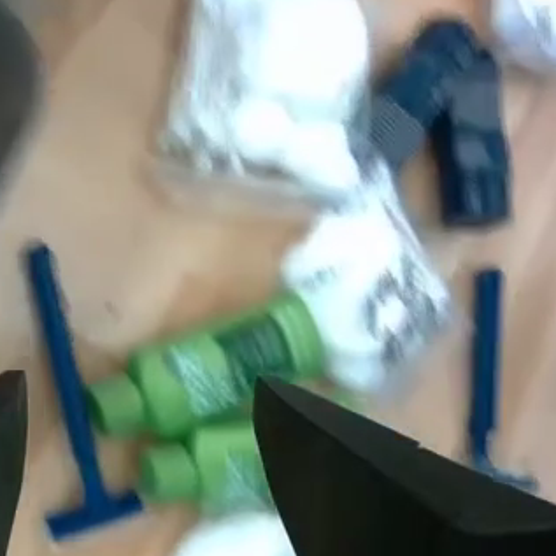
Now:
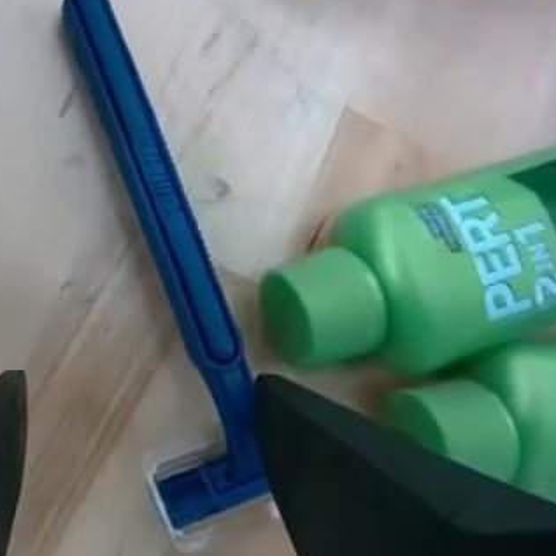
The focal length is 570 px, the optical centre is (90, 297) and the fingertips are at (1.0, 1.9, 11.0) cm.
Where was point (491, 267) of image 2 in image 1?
[196, 387]
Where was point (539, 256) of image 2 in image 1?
[219, 381]
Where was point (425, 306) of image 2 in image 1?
[161, 406]
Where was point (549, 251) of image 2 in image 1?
[225, 378]
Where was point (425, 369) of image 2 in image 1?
[159, 438]
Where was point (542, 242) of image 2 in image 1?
[221, 373]
